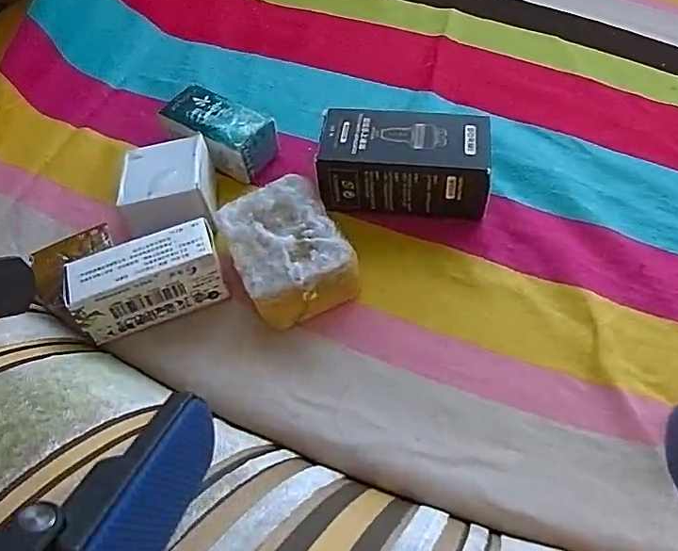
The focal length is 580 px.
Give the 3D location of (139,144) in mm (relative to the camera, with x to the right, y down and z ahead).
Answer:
(-126, -78, 341)

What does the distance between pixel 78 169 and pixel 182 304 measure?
139 millimetres

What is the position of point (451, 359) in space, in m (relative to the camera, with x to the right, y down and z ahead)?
(0.048, 0.037, 0.248)

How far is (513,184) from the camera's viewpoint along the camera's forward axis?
29.9cm

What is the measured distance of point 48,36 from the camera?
0.350 metres

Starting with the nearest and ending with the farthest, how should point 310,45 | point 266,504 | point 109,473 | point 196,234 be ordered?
point 109,473
point 266,504
point 196,234
point 310,45

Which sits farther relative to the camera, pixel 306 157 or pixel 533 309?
pixel 306 157

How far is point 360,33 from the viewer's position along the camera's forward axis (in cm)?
39.0

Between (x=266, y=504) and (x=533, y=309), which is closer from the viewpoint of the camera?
(x=266, y=504)

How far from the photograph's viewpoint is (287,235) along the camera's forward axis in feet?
0.828

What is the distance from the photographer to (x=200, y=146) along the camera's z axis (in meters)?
0.286

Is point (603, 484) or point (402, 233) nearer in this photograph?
point (603, 484)

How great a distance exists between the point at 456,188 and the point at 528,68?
0.149 m

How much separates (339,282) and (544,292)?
0.317ft

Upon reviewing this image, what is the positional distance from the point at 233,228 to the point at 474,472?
14.8cm

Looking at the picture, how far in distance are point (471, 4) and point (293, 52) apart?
0.147 m

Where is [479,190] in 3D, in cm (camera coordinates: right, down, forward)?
(6.6, -4.0, 26.7)

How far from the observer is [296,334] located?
0.261 meters

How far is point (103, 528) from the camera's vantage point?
76 mm

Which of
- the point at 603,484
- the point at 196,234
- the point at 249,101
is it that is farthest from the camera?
the point at 249,101

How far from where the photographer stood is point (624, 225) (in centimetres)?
27.9

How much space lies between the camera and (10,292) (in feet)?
0.556

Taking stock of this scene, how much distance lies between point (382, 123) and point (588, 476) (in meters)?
0.187
